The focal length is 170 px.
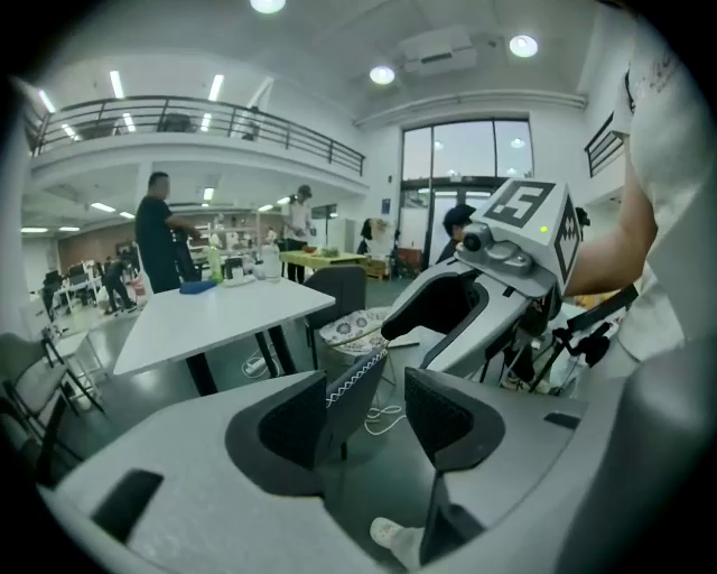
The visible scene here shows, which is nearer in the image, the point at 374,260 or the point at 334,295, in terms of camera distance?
the point at 334,295

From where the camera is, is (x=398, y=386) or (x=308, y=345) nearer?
(x=398, y=386)

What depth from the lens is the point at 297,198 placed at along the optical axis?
2.14m

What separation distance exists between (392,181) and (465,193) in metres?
2.01

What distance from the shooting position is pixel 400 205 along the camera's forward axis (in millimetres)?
4626

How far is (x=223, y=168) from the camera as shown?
86.46 inches

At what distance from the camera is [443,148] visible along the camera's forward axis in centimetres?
350.2

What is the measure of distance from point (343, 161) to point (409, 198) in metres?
2.15

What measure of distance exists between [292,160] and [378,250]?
316.4 cm

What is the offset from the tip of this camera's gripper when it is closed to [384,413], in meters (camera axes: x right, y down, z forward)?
(0.110, 0.695, 0.758)

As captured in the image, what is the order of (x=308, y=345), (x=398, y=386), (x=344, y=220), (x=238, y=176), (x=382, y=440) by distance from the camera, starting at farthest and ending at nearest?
(x=344, y=220), (x=238, y=176), (x=308, y=345), (x=398, y=386), (x=382, y=440)

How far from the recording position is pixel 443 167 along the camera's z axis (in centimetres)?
365.2

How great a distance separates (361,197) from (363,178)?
2.225 feet

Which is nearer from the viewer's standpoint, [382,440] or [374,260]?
[382,440]

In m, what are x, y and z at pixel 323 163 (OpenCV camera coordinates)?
(-0.960, -2.859, 3.347)

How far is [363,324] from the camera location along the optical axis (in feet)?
3.23

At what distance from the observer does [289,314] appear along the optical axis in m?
0.48

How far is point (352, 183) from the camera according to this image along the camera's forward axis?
426.0 cm

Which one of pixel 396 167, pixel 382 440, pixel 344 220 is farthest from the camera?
pixel 344 220

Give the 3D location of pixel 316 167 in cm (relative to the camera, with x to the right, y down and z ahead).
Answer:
(-108.9, -269.4, 328.8)

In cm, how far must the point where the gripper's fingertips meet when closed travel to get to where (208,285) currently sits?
93.3

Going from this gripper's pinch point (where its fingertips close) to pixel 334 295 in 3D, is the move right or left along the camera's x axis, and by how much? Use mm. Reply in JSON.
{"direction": "left", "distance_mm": 180}

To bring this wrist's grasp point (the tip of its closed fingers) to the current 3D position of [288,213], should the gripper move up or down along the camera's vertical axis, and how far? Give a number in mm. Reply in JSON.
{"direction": "up", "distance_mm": 1087}

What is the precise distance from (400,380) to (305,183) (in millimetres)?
4380

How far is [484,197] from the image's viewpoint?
3.30m

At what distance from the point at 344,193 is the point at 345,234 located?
128.3 cm

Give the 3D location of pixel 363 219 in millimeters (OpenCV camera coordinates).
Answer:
(-42, -2177, 5215)
